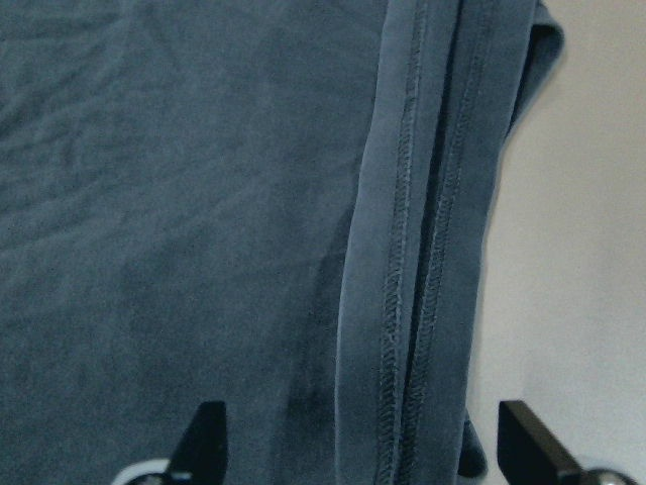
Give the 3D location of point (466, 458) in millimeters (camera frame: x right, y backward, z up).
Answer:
(52, -172, -80)

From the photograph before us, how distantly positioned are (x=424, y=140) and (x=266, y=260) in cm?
8.6

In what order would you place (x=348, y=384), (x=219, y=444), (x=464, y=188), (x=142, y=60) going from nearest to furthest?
(x=219, y=444)
(x=348, y=384)
(x=464, y=188)
(x=142, y=60)

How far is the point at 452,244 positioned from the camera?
0.193 metres

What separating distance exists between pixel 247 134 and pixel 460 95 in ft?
0.327

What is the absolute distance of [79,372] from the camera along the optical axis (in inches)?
7.12

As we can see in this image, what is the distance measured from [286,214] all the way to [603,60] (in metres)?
0.167

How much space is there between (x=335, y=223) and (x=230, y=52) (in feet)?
0.338

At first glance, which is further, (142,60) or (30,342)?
(142,60)

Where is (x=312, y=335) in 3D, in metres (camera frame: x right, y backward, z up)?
(-0.005, -0.190, -0.039)

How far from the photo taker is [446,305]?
183 millimetres

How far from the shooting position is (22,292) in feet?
0.626

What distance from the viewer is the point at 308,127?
0.219 meters

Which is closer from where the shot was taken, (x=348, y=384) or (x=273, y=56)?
(x=348, y=384)

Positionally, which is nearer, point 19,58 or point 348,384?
point 348,384

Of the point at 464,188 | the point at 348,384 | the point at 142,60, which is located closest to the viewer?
the point at 348,384

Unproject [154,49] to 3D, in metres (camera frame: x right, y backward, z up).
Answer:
(-0.084, -0.231, 0.095)

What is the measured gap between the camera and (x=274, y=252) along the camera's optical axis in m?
0.198

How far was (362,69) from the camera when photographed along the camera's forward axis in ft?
0.749

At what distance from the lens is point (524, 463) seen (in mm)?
124

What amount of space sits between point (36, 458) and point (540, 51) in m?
0.275

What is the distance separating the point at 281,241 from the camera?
20.0 cm

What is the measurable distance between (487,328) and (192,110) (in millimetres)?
164
